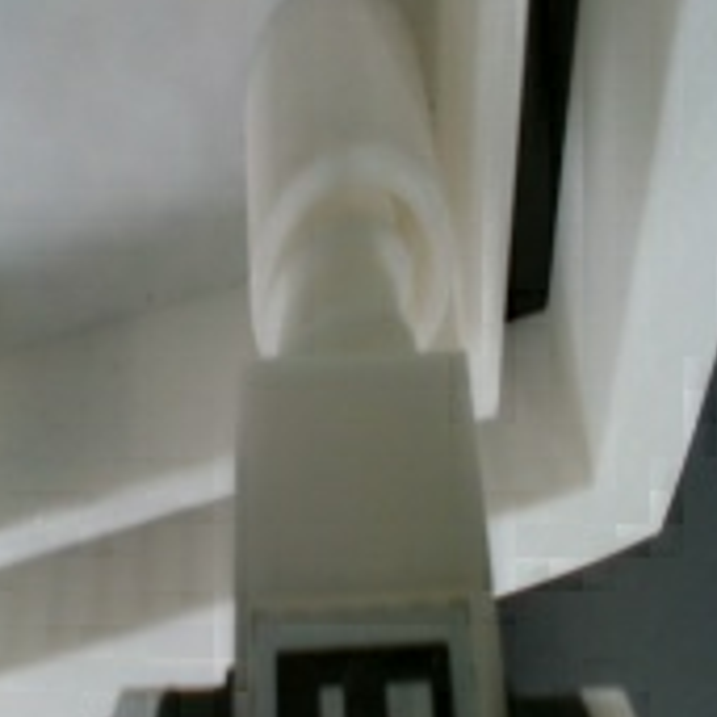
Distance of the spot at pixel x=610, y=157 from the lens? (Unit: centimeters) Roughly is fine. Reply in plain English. The z-distance from the camera to the spot at pixel x=610, y=157 is 12 cm.
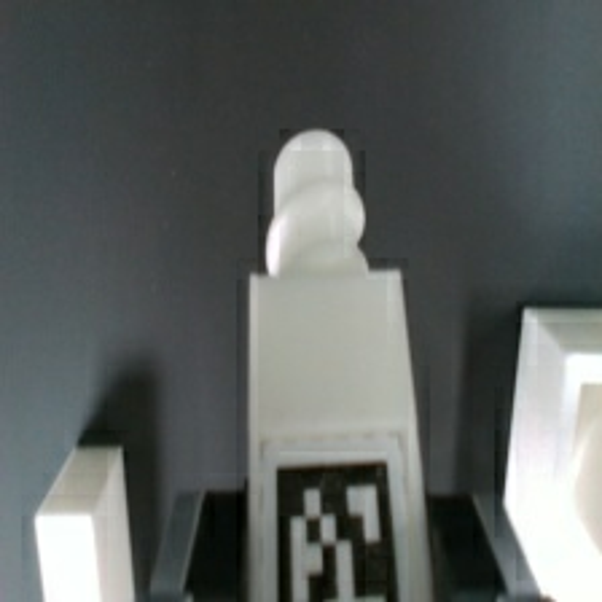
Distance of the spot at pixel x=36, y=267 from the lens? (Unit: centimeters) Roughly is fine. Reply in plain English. The z-distance from the camera to the spot at pixel x=36, y=267 is 17 cm.
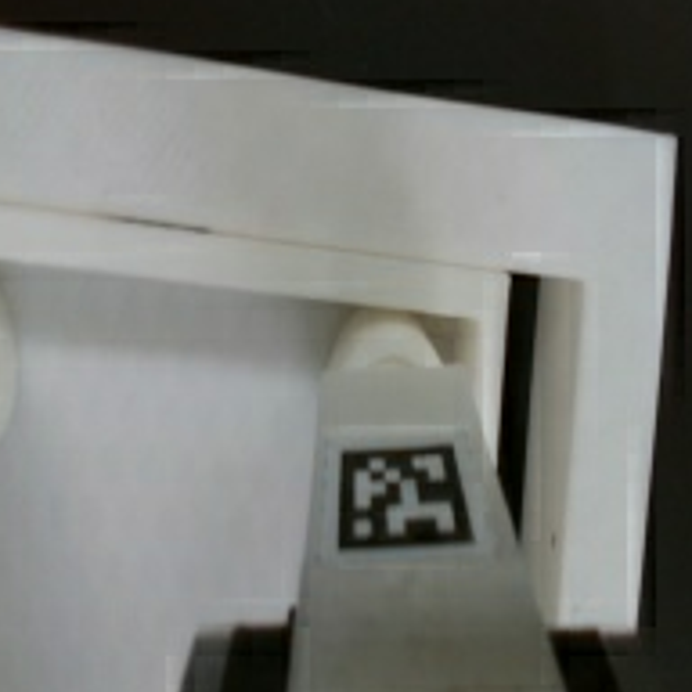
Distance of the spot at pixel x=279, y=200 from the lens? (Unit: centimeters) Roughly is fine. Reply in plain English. The z-distance from the camera to the spot at pixel x=279, y=200 is 13 cm.
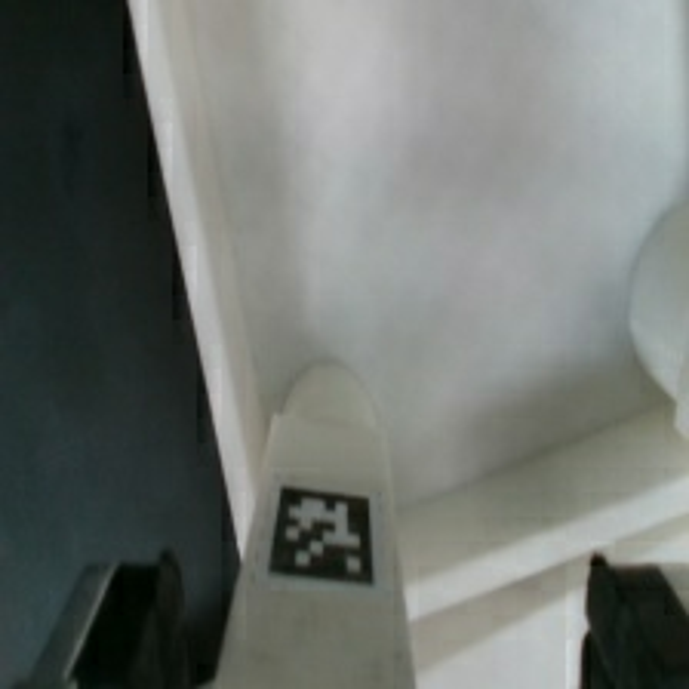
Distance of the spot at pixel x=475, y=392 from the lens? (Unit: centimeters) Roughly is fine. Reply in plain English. The z-distance from the camera to the spot at pixel x=475, y=392 is 15 cm.
